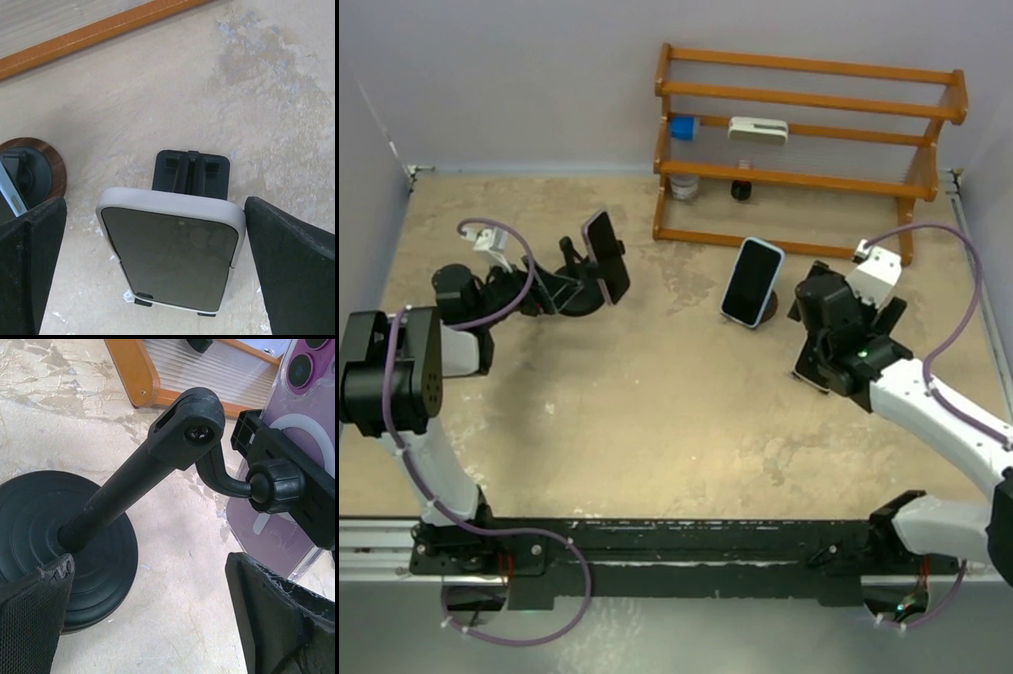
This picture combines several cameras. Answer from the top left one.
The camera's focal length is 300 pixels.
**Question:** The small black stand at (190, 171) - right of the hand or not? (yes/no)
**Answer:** Yes

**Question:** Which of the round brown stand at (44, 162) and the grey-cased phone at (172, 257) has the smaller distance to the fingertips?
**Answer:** The grey-cased phone

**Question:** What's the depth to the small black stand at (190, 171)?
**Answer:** 0.261 m

